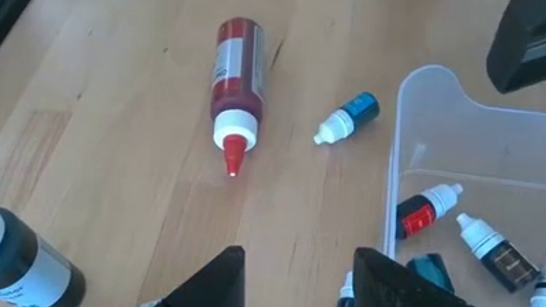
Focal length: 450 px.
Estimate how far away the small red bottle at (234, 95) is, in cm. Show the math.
Real size ≈ 3.3 cm
Edges: (212, 95), (263, 97)
Size in the image = √((263 - 212)² + (97 - 95)²) = 51 px
Depth = focal length × real size / size in the image = 450 × 3.3 / 51 = 29.1 cm
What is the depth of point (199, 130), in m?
0.310
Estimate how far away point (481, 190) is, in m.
0.275
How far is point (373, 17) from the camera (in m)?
0.356
